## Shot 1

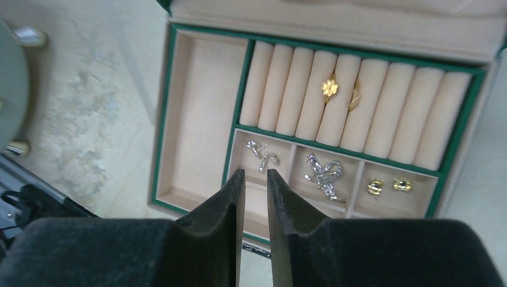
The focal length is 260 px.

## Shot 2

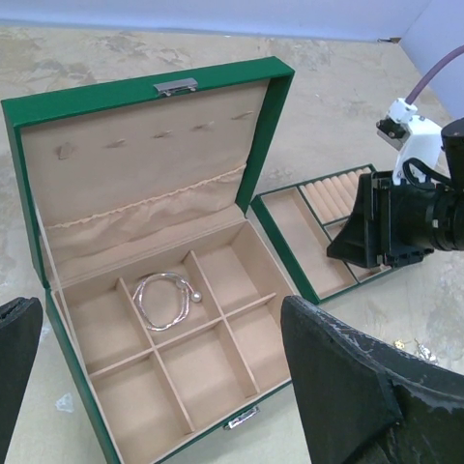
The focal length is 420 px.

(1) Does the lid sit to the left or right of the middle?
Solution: left
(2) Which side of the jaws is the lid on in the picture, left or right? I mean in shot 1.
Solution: right
